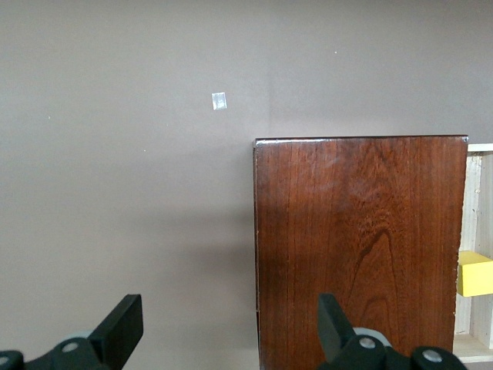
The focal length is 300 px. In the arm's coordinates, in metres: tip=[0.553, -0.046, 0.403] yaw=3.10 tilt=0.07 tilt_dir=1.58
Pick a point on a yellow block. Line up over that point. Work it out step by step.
Yellow block: pixel (474, 281)
Going straight down, the gripper lands at: (242, 187)
Gap right in the picture ≈ 0.330 m
Gap up in the picture ≈ -0.118 m
Picture right, in the arm's axes = (cos(yaw), sin(yaw)) = (cos(3.10), sin(3.10)) = (-0.999, 0.042)
Picture up, in the arm's axes = (-sin(yaw), cos(yaw)) = (-0.042, -0.999)
Move = gap right × picture right + gap up × picture up = 0.330 × (-0.999, 0.042) + (-0.118) × (-0.042, -0.999) = (-0.325, 0.132) m
Goal = tip + move = (0.553, -0.046) + (-0.325, 0.132) = (0.228, 0.086) m
Length of the move = √((-0.325)² + 0.132²) = 0.351 m
Lined up already (within 0.02 m)? 0.351 ≥ 0.02, so no
